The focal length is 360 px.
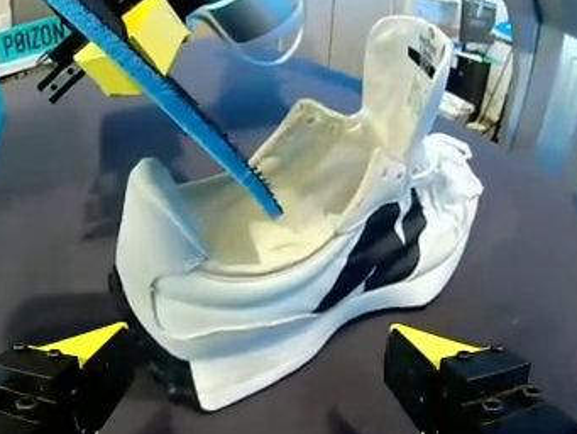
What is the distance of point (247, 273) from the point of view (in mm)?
138

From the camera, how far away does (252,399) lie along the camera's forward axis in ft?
0.582

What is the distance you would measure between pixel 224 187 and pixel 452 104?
7.967ft

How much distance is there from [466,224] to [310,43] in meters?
2.513

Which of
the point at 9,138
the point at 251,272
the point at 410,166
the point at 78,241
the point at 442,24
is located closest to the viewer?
the point at 251,272

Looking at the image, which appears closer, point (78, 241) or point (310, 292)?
point (310, 292)

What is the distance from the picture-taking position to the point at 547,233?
0.302m

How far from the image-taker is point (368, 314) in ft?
0.748

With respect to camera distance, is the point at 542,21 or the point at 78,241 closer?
the point at 78,241

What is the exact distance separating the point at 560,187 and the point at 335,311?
401 millimetres

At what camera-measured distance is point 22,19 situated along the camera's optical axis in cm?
111.7

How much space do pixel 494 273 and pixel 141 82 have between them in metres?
0.286

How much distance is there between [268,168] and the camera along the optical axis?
0.651ft

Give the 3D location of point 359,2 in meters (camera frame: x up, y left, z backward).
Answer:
(1.626, -0.577, -2.358)

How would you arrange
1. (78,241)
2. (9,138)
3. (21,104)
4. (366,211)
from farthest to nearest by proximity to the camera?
(21,104), (9,138), (78,241), (366,211)

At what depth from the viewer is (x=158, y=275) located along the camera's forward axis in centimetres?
12.6

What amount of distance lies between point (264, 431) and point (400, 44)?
0.226 m

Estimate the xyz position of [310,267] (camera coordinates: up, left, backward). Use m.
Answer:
(-0.021, -0.009, -0.150)

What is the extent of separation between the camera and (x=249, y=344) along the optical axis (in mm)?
161

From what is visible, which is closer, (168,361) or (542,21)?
(168,361)

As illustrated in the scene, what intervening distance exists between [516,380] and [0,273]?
12.82 inches

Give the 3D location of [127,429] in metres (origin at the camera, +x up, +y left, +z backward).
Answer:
(-0.115, 0.082, -0.152)

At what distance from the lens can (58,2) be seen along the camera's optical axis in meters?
0.057
